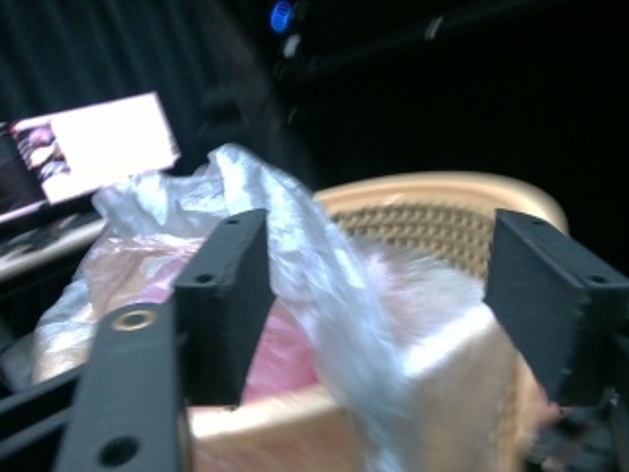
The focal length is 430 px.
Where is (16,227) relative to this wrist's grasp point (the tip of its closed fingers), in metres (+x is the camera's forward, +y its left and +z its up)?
(1.714, 1.230, 0.044)

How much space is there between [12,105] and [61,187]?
1.342 ft

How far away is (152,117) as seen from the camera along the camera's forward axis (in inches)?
91.02

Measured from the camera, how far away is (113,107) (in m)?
2.165

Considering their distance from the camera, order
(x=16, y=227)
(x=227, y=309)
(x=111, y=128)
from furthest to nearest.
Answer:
(x=111, y=128) → (x=16, y=227) → (x=227, y=309)

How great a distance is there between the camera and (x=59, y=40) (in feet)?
6.777

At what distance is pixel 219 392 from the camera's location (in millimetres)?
85

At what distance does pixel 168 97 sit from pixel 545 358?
8.562ft

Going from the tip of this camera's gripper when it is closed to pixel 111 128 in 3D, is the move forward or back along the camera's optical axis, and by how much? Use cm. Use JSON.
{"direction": "forward", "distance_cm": 203.5}

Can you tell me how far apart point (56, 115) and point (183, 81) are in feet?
2.403

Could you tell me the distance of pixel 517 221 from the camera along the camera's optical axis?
104 millimetres

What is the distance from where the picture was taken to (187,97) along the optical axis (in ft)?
8.203

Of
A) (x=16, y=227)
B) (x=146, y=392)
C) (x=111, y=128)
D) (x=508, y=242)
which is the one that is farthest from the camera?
(x=111, y=128)

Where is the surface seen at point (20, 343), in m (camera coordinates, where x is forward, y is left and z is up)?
(1.853, 1.214, -0.444)

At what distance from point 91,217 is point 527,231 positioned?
2.062 m

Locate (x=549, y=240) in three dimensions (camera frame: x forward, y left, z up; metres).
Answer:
(0.089, -0.051, -0.001)

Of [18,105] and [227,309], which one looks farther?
[18,105]

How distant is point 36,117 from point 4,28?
391mm

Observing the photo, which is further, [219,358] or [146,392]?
[219,358]

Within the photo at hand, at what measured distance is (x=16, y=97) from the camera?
1964 millimetres

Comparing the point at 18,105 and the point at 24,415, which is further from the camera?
the point at 18,105

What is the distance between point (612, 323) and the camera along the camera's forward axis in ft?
0.237

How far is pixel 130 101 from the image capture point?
2233 mm

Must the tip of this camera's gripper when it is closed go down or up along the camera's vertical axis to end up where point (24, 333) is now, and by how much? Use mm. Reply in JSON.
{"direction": "down", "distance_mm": 407}

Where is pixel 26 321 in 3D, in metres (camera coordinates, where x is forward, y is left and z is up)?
(1.906, 1.224, -0.365)

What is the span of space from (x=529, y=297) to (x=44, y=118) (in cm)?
227.7

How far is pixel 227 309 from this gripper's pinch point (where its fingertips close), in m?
0.047
